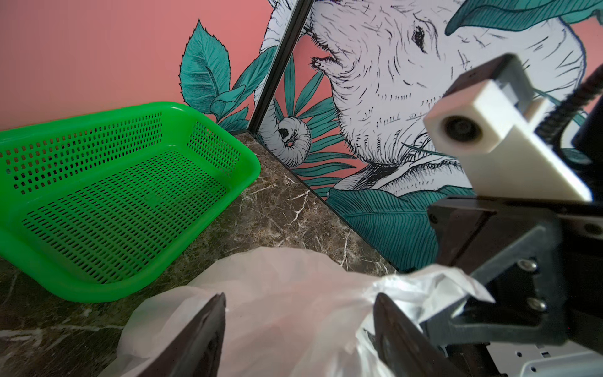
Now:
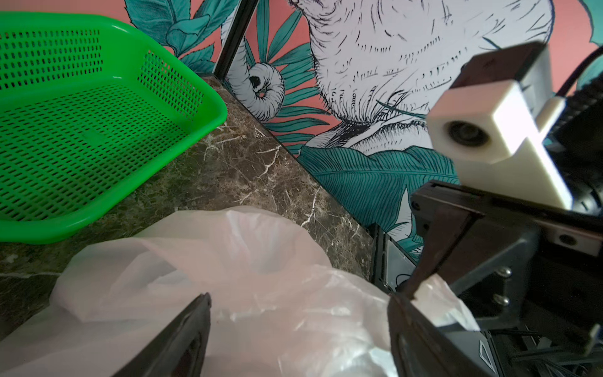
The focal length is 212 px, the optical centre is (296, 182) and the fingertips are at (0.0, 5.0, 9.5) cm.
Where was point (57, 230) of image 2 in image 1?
[127, 287]
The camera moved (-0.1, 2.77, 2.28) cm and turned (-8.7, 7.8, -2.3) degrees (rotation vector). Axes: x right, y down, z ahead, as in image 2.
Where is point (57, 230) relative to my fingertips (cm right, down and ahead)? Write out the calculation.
Same point in image 1: (127, 287)
Lens distortion: small, but non-square pixels can throw off triangulation
Depth by eye ≈ 19.1 cm
Right of the camera ≈ -21.6 cm
Down from the camera ≈ 4.1 cm
From the fingertips = (right, down, depth) − fingertips = (-21.6, 4.1, 19.1) − (0.0, 5.0, 9.5) = (-21.6, -0.9, 9.6) cm
Between the fingers? no
